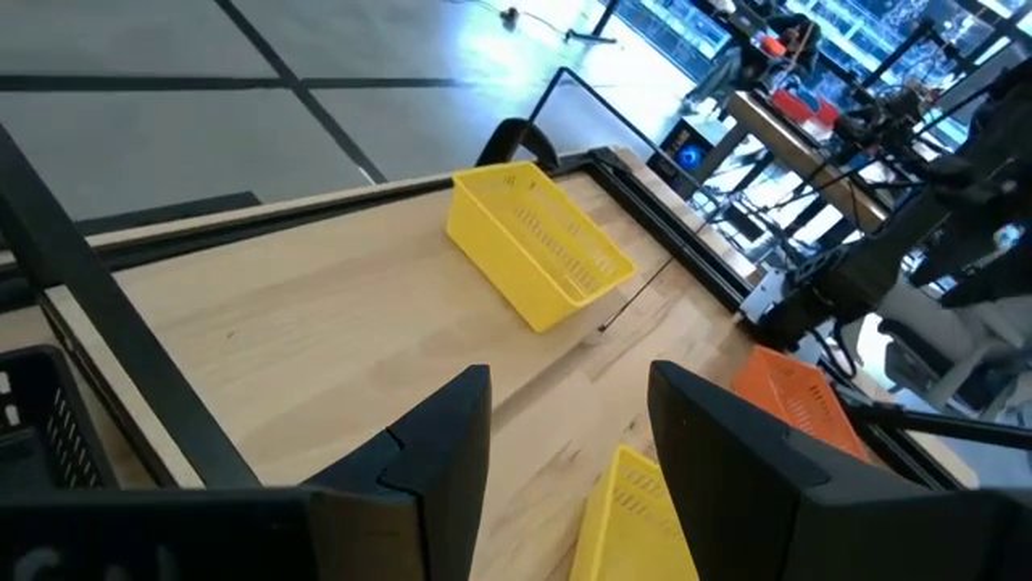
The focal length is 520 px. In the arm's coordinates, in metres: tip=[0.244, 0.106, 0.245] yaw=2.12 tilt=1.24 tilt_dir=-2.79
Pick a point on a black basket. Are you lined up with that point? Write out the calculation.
Black basket: at (52, 452)
Spot straight below the gripper: below the picture
Error right in the picture ≈ -0.141 m
Error up in the picture ≈ 0.070 m
Picture right, in the arm's axes = (cos(yaw), sin(yaw)) = (cos(2.12), sin(2.12)) = (-0.522, 0.853)
Picture up, in the arm's axes = (-sin(yaw), cos(yaw)) = (-0.853, -0.522)
Move = error right * picture right + error up * picture up = -0.141 * (-0.522, 0.853) + 0.070 * (-0.853, -0.522) = (0.014, -0.157) m
New position = tip + move = (0.244, 0.106) + (0.014, -0.157) = (0.258, -0.051) m
Distance to move = sqrt(0.014^2 + (-0.157)^2) = 0.158 m
Lined up (within 0.02 m)? 0.158 >= 0.02, so no
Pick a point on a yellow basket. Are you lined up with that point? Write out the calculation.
Yellow basket: at (532, 273)
Spot straight below the gripper: below the picture
Error right in the picture ≈ 0.091 m
Error up in the picture ≈ 0.261 m
Picture right, in the arm's axes = (cos(yaw), sin(yaw)) = (cos(2.12), sin(2.12)) = (-0.522, 0.853)
Picture up, in the arm's axes = (-sin(yaw), cos(yaw)) = (-0.853, -0.522)
Move = error right * picture right + error up * picture up = 0.091 * (-0.522, 0.853) + 0.261 * (-0.853, -0.522) = (-0.270, -0.059) m
New position = tip + move = (0.244, 0.106) + (-0.270, -0.059) = (-0.026, 0.047) m
Distance to move = sqrt((-0.270)^2 + (-0.059)^2) = 0.276 m
Lined up (within 0.02 m)? 0.276 >= 0.02, so no
